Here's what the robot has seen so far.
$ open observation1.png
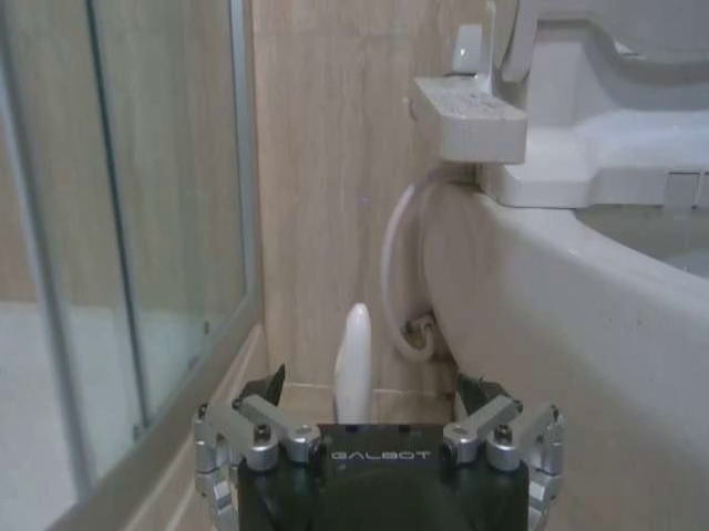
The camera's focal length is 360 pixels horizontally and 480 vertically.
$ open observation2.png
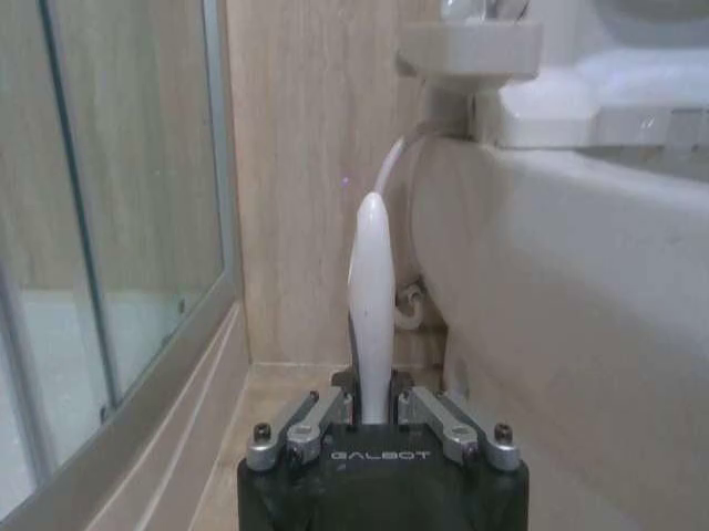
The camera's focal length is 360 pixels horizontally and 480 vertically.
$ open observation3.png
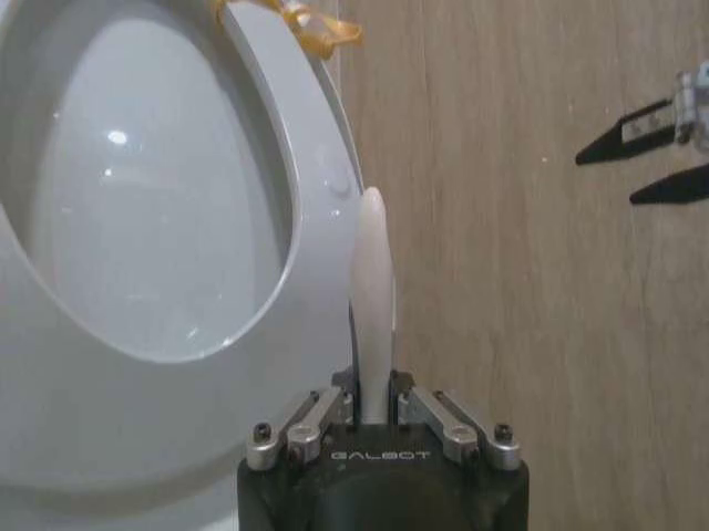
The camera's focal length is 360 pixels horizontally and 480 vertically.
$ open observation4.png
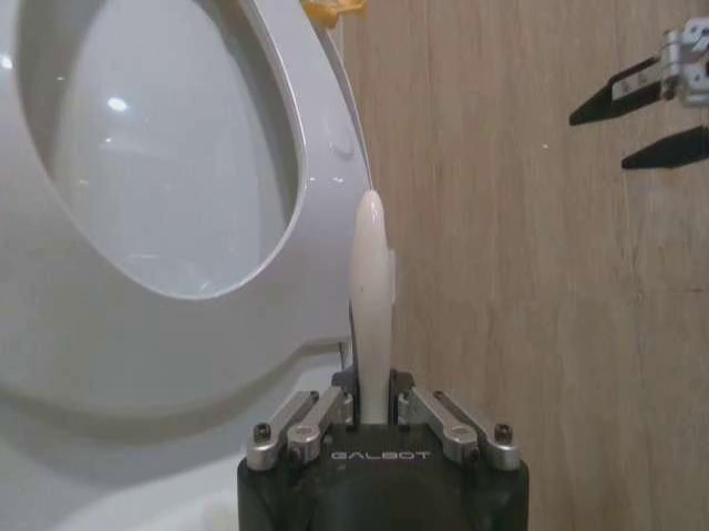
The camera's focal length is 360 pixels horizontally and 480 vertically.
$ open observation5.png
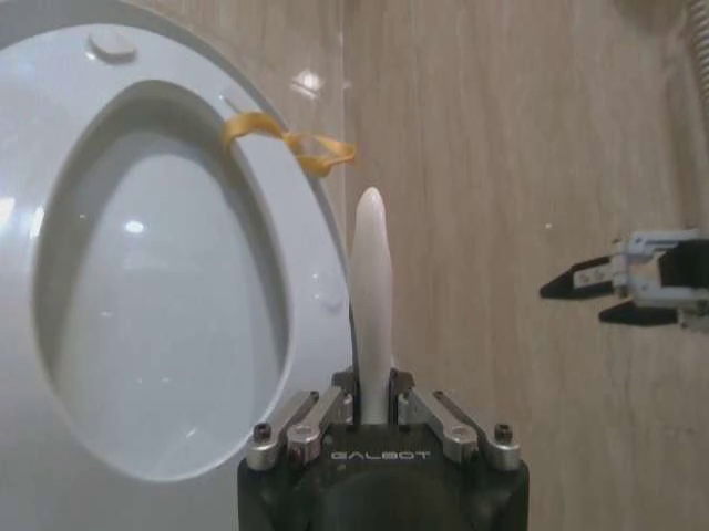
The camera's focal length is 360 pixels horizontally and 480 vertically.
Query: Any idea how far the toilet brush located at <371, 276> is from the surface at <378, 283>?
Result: 0.004 m.
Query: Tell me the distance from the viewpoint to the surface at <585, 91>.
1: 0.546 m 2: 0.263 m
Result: 1
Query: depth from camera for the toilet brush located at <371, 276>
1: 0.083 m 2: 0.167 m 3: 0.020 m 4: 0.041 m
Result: 2
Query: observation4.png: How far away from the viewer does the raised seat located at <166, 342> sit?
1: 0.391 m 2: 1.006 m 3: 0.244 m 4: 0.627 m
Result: 3
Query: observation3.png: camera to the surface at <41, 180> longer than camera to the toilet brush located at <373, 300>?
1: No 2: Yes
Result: 2
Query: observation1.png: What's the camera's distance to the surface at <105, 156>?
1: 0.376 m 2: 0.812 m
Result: 1
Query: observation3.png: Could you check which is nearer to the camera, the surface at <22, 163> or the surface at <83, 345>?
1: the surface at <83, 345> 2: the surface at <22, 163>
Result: 1
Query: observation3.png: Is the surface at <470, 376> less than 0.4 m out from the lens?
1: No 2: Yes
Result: 1
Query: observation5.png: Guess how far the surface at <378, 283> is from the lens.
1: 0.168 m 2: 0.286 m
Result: 1
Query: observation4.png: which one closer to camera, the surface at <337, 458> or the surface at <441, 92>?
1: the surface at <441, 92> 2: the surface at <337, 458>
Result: 2
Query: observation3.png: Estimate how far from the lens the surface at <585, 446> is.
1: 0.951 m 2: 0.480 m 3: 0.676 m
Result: 2
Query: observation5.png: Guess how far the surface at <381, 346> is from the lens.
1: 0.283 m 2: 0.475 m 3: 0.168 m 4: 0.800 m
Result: 3
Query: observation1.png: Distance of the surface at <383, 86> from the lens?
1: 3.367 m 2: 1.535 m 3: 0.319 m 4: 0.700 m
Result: 4
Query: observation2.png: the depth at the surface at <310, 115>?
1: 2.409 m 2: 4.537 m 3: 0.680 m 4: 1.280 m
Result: 3
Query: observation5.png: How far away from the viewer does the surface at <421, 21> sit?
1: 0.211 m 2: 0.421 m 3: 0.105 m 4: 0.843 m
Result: 4
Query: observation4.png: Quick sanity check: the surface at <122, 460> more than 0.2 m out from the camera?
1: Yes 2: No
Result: 1
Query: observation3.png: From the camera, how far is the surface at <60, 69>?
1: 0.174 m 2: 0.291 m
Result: 2
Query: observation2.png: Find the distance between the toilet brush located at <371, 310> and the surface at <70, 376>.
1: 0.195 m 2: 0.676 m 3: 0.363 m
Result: 3
